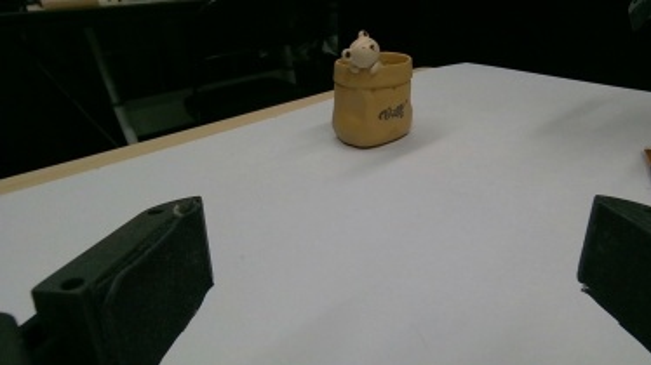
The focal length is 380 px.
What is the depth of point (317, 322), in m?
0.198
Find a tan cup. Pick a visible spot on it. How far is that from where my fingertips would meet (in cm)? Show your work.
Where the fingertips would meet: at (402, 215), depth ≈ 11.2 cm
Tan cup: at (373, 108), depth ≈ 36.0 cm
Forward = object depth − fingertip depth = 36.0 − 11.2 = 24.8 cm
Right of the fingertips ≈ -0.6 cm
Down from the fingertips ≈ -9.8 cm
Distance = √(forward² + right² + down²) = √(24.8² + (-0.6)² + (-9.8)²) = 26.7 cm
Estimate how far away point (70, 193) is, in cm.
32.6
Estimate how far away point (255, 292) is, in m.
0.217
